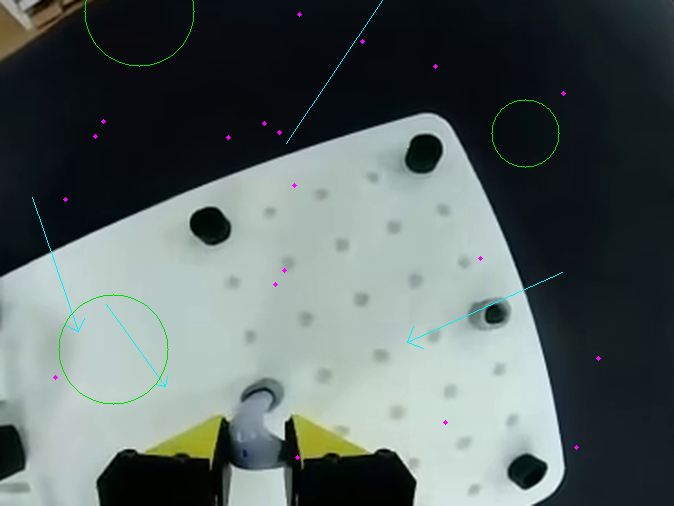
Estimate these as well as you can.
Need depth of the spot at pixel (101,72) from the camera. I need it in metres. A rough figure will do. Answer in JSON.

{"answer_m": 0.16}

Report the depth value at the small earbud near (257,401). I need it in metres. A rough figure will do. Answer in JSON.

{"answer_m": 0.12}

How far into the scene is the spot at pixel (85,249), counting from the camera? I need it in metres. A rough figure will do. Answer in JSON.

{"answer_m": 0.13}

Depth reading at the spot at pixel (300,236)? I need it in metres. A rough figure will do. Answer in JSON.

{"answer_m": 0.13}

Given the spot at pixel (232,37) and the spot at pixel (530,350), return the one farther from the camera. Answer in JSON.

{"answer": "spot at pixel (232,37)"}

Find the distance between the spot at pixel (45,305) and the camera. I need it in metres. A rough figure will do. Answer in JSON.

{"answer_m": 0.13}

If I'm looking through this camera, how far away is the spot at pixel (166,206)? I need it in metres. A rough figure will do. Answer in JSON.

{"answer_m": 0.14}

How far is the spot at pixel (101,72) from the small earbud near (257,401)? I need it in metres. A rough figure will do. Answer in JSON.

{"answer_m": 0.18}

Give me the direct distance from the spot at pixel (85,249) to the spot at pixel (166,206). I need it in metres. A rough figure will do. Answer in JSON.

{"answer_m": 0.04}

